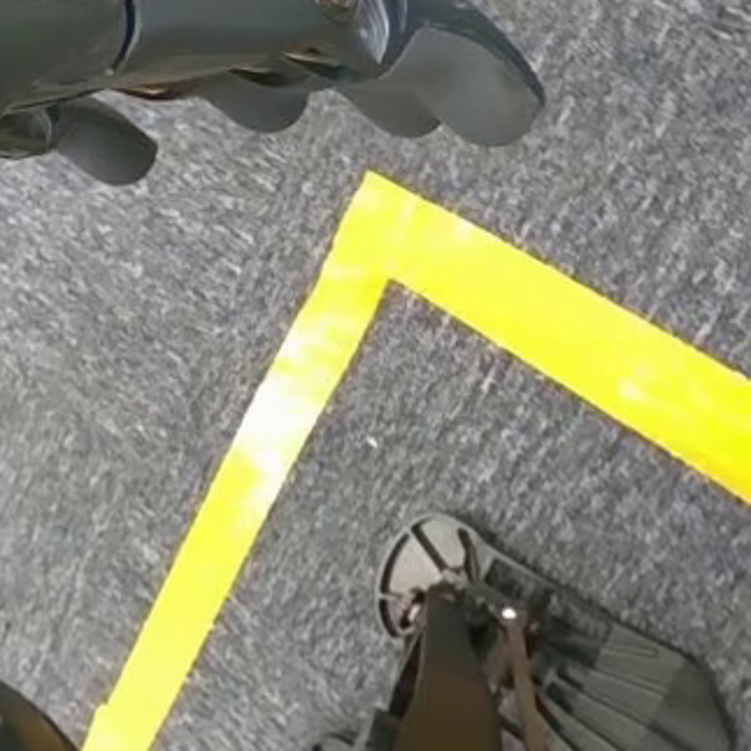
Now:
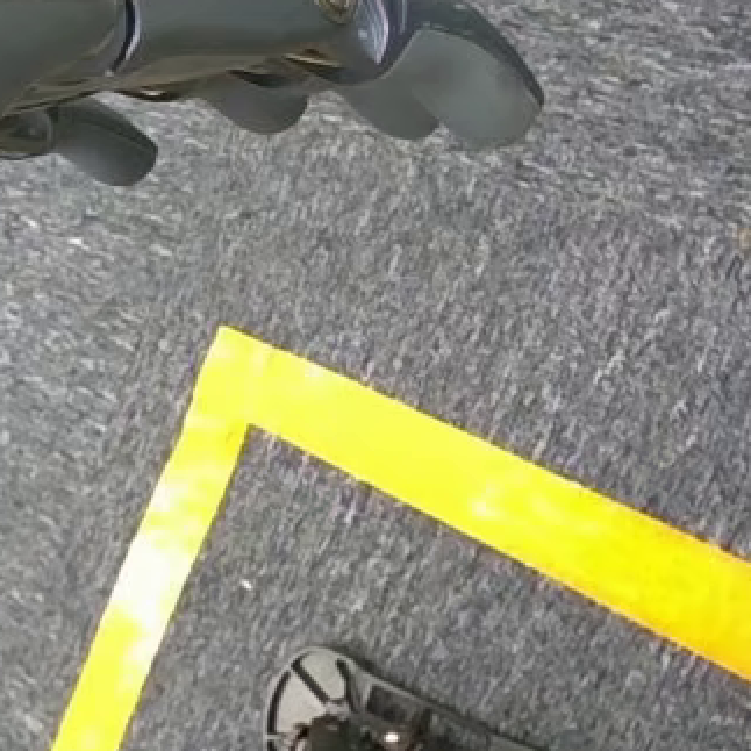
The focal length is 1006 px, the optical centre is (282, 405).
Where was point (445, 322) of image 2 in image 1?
[614, 185]
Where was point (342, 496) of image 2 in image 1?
[481, 362]
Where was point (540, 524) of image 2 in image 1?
[693, 413]
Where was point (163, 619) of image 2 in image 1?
[285, 467]
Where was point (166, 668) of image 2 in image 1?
[283, 515]
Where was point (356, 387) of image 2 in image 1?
[508, 248]
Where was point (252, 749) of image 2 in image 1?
[362, 605]
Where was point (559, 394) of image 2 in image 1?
[733, 274]
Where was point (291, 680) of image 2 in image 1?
[409, 542]
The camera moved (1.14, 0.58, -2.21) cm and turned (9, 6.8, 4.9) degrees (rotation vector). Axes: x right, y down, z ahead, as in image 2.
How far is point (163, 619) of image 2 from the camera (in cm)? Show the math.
Match in image 1: (285, 467)
Lens distortion: small
With the camera's turn undone = (285, 467) rotated by (-9, -6.8, -4.9) degrees = (176, 634)
Shift in y = 634 - 619 = 15 px
Pixels from centre = 634 - 405 = 229 px
Depth = (focal length * move down - pixels from centre * move ahead) / shift = (1006 * 0.58 - 229 * (-2.21)) / 15 = (583.48 - (-506.09)) / 15 = 1089.57 / 15 = 72.6 cm
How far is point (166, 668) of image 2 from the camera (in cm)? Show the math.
Match in image 1: (283, 515)
Lens distortion: small
With the camera's turn undone = (283, 515) rotated by (-9, -6.8, -4.9) degrees = (178, 685)
Shift in y = 685 - 668 = 17 px
Pixels from centre = 685 - 405 = 280 px
Depth = (focal length * move down - pixels from centre * move ahead) / shift = (1006 * 0.58 - 280 * (-2.21)) / 17 = (583.48 - (-618.8)) / 17 = 1202.28 / 17 = 70.7 cm
